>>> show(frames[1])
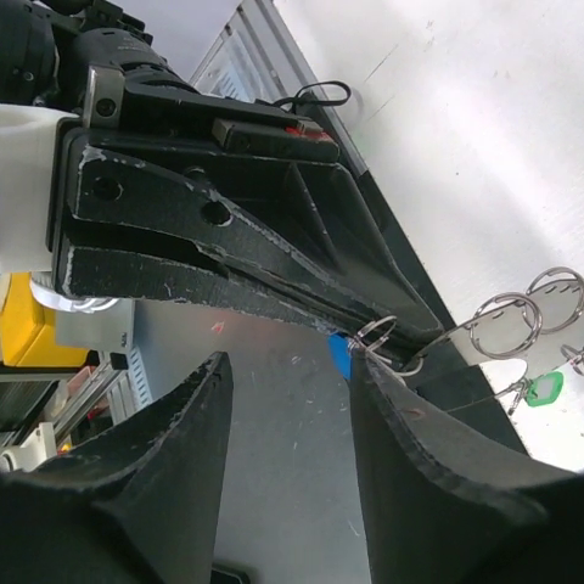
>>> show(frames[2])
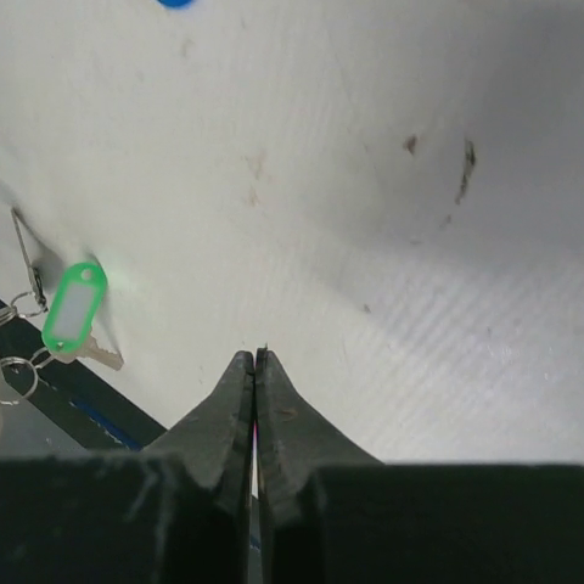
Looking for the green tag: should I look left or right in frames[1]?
right
